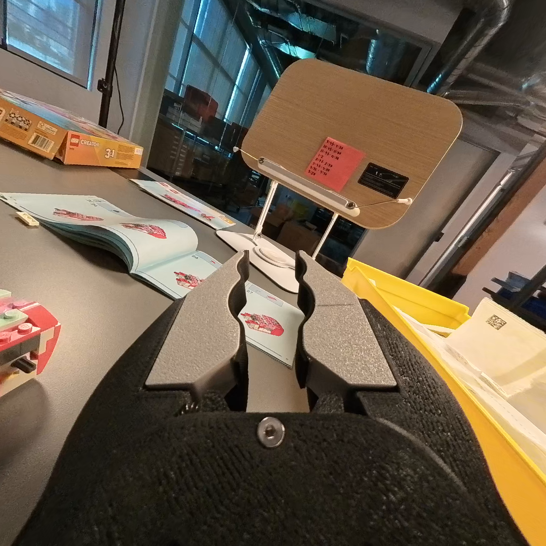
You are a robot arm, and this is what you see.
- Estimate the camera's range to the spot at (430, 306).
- Roughly 35.0 centimetres.
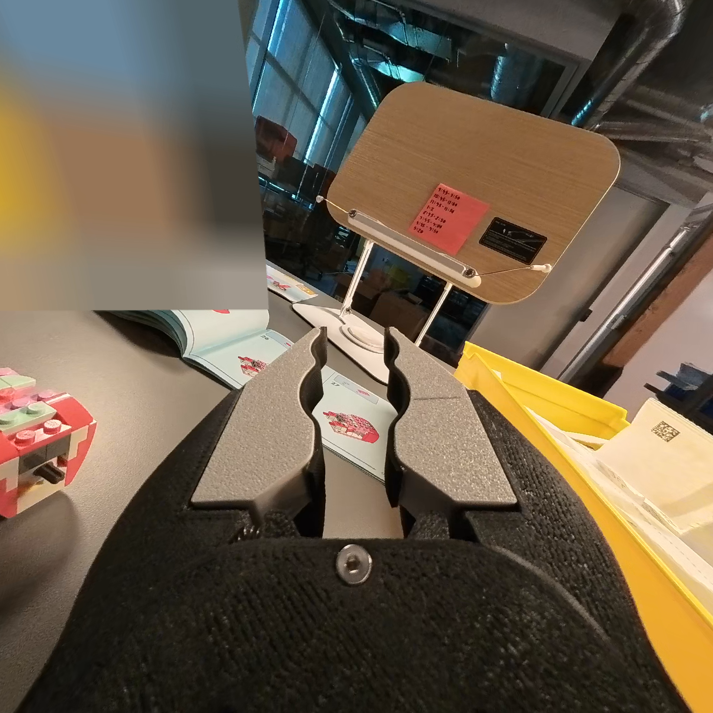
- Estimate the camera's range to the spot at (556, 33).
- Roughly 201.2 centimetres.
